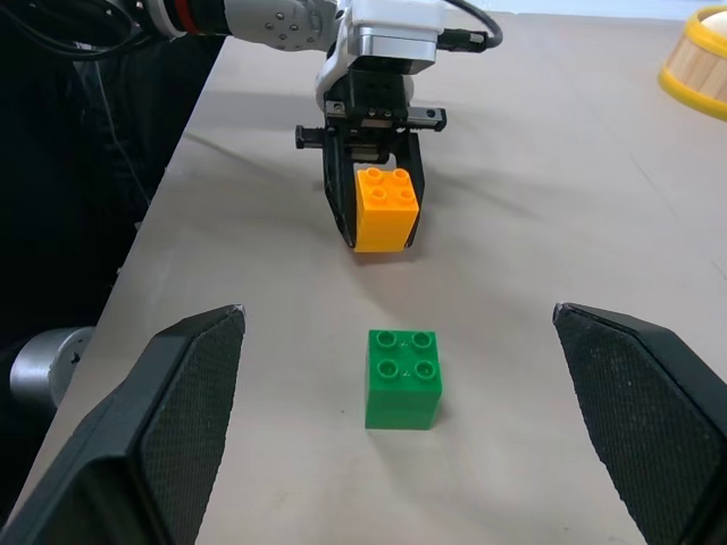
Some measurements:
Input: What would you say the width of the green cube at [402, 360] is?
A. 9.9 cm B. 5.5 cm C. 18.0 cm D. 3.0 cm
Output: D
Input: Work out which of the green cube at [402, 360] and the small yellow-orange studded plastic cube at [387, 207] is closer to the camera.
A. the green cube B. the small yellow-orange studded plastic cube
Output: A
